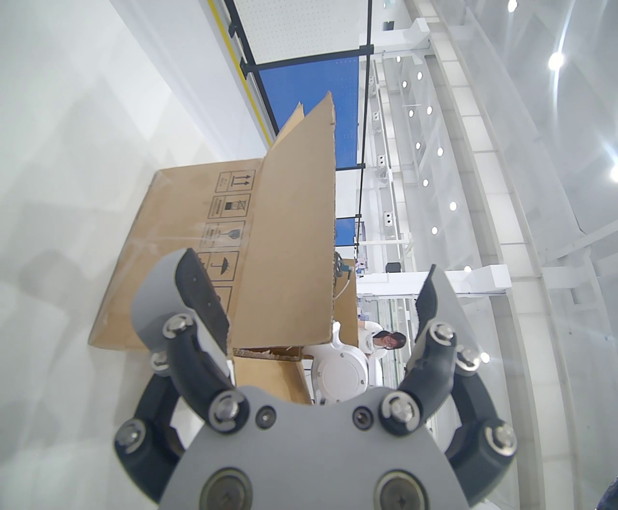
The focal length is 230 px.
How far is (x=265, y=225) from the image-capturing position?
0.701ft

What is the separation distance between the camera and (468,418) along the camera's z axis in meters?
0.07

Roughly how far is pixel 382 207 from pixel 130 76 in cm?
678.5

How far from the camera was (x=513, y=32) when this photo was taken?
3.52 m

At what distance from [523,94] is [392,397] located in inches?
226.21

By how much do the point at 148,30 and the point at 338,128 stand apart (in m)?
1.92

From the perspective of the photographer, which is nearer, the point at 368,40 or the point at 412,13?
the point at 368,40

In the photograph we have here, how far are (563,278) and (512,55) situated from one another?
3.98 metres

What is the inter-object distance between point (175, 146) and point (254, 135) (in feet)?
7.19

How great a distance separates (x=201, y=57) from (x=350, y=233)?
152.44 inches

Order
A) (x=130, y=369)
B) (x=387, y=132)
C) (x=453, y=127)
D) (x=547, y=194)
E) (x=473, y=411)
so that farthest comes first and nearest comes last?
(x=387, y=132)
(x=453, y=127)
(x=547, y=194)
(x=130, y=369)
(x=473, y=411)

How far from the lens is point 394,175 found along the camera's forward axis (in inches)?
273.28

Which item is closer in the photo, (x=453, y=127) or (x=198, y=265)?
(x=198, y=265)

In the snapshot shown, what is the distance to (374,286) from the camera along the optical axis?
598.3 centimetres

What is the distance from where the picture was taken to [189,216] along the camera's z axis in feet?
0.89

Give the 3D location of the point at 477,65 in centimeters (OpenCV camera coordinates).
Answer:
(341.8, -399.3, 450.5)

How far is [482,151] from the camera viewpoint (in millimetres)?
4446

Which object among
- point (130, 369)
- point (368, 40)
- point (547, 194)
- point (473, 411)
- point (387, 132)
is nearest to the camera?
point (473, 411)

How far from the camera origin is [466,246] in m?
4.92

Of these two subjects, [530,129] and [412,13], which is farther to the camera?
[412,13]

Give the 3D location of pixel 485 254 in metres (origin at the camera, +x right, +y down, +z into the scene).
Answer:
(3.404, -0.005, 4.512)

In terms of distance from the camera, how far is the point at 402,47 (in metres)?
5.63

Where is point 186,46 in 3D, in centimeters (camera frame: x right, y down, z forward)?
(-74.5, -120.4, 124.8)
